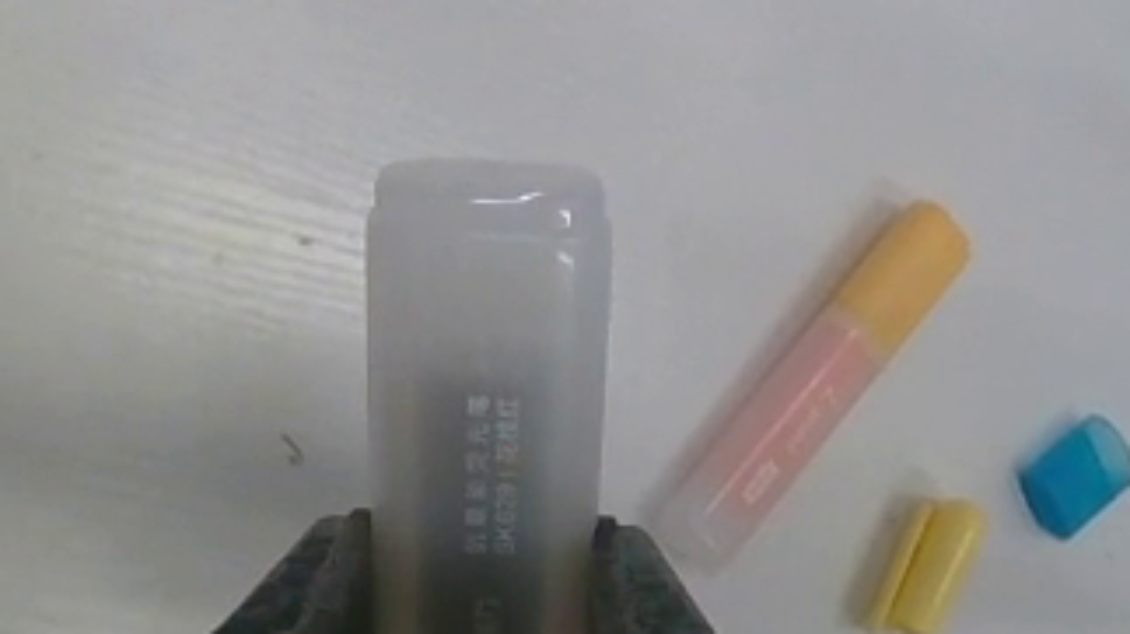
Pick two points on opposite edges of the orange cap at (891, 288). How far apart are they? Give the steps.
Actual span ~ 4.0 cm
Edges: (860, 328), (950, 216)
Span in the image = sqrt((950 - 860)**2 + (328 - 216)**2) = 144 px
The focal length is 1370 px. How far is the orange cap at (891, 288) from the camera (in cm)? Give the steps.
Depth = focal length * actual span / span in the image = 1370 * 4.0 / 144 = 38.1 cm
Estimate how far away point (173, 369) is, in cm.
29.8
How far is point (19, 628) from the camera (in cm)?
28.9
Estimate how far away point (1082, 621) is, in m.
0.43
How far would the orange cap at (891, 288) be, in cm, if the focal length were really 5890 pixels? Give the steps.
Depth = focal length * actual span / span in the image = 5890 * 4.0 / 144 = 163.6 cm
